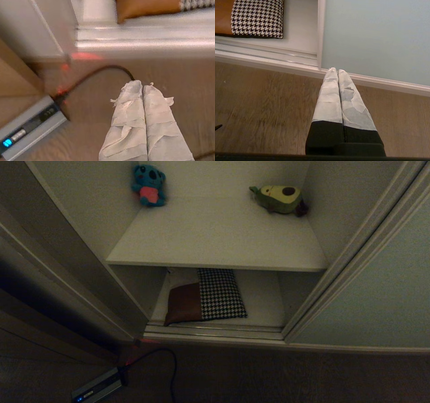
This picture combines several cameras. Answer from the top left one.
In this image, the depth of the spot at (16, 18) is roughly 58 cm.
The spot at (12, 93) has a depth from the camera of 74 cm.
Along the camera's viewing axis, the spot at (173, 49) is 76 cm out.
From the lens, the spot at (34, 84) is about 70 cm away.
